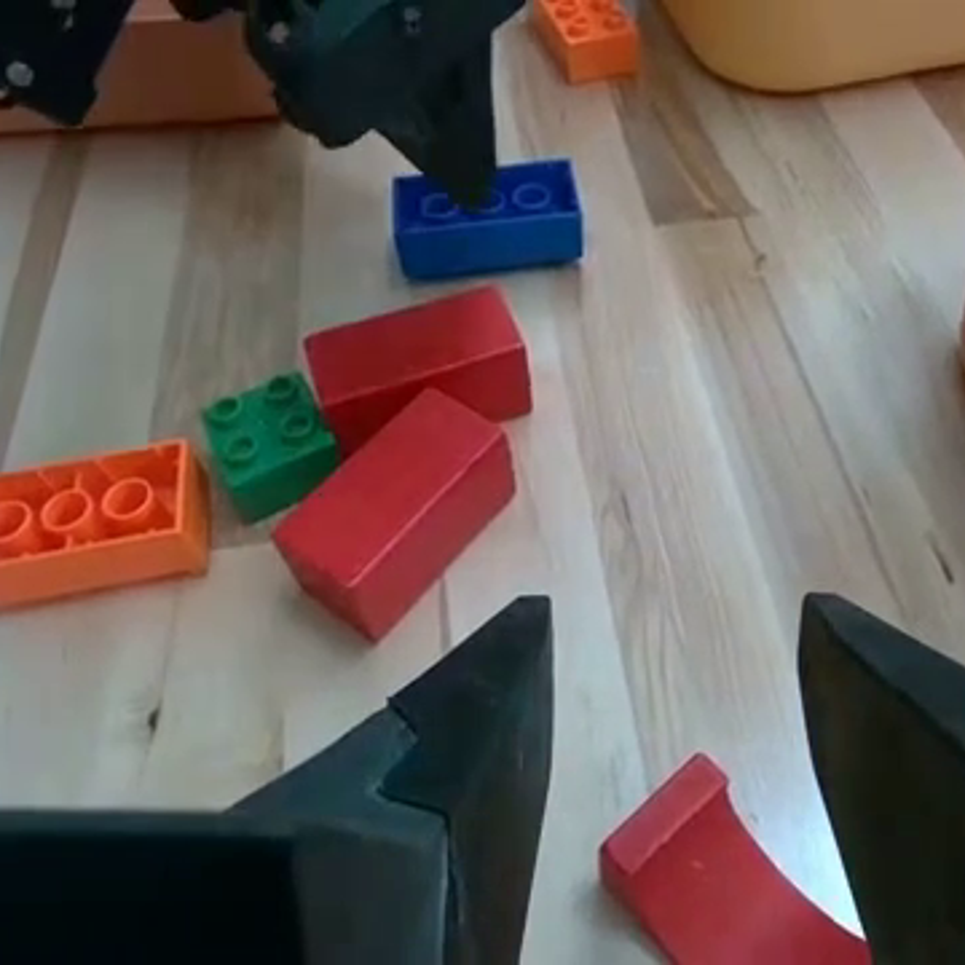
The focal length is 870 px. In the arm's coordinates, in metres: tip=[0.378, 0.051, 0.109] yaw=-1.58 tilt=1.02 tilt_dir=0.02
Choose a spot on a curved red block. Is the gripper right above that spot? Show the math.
Curved red block: pixel (692, 875)
Spot straight below the gripper: (655, 833)
Offset right in the picture: about 0.008 m
Offset up in the picture: about -0.004 m
Picture right, in the arm's axes = (cos(yaw), sin(yaw)) = (cos(-1.58), sin(-1.58)) = (-0.009, -1.000)
Picture up, in the arm's axes = (-sin(yaw), cos(yaw)) = (1.000, -0.009)
Move = offset right * picture right + offset up * picture up = 0.008 * (-0.009, -1.000) + (-0.004) * (1.000, -0.009) = (-0.004, -0.008) m
New position = tip + move = (0.378, 0.051) + (-0.004, -0.008) = (0.374, 0.043) m
Length of the move = sqrt((-0.004)^2 + (-0.008)^2) = 0.009 m
Lined up (within 0.02 m)? 0.009 < 0.02, so yes
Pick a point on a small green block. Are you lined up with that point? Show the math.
Small green block: pixel (269, 438)
Spot straight below the gripper: (655, 833)
Offset right in the picture: about -0.106 m
Offset up in the picture: about 0.112 m
Picture right, in the arm's axes = (cos(yaw), sin(yaw)) = (cos(-1.58), sin(-1.58)) = (-0.009, -1.000)
Picture up, in the arm's axes = (-sin(yaw), cos(yaw)) = (1.000, -0.009)
Move = offset right * picture right + offset up * picture up = -0.106 * (-0.009, -1.000) + 0.112 * (1.000, -0.009) = (0.113, 0.105) m
New position = tip + move = (0.378, 0.051) + (0.113, 0.105) = (0.491, 0.156) m
Length of the move = sqrt(0.113^2 + 0.105^2) = 0.154 m
Lined up (within 0.02 m)? 0.154 >= 0.02, so no
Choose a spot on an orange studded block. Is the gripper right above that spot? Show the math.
Orange studded block: pixel (89, 524)
Spot straight below the gripper: (655, 833)
Offset right in the picture: about -0.148 m
Offset up in the picture: about 0.081 m
Picture right, in the arm's axes = (cos(yaw), sin(yaw)) = (cos(-1.58), sin(-1.58)) = (-0.009, -1.000)
Picture up, in the arm's axes = (-sin(yaw), cos(yaw)) = (1.000, -0.009)
Move = offset right * picture right + offset up * picture up = -0.148 * (-0.009, -1.000) + 0.081 * (1.000, -0.009) = (0.082, 0.147) m
New position = tip + move = (0.378, 0.051) + (0.082, 0.147) = (0.460, 0.198) m
Length of the move = sqrt(0.082^2 + 0.147^2) = 0.168 m
Lined up (within 0.02 m)? 0.168 >= 0.02, so no
